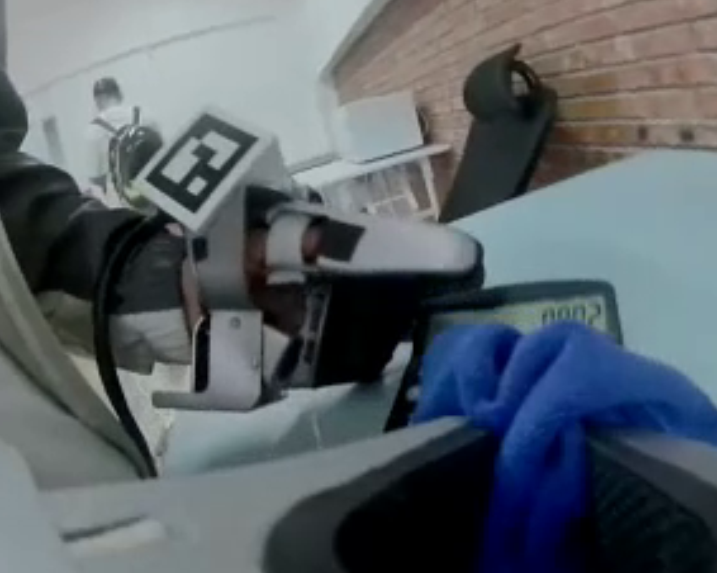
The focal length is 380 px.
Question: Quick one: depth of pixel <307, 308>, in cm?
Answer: 22.6 centimeters

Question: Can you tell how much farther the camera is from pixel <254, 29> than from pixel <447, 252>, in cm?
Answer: 293.3 centimeters

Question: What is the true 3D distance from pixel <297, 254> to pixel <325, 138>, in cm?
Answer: 341.6 centimeters

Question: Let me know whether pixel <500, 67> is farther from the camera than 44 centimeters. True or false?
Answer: true

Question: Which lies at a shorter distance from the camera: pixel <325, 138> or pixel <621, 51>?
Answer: pixel <621, 51>

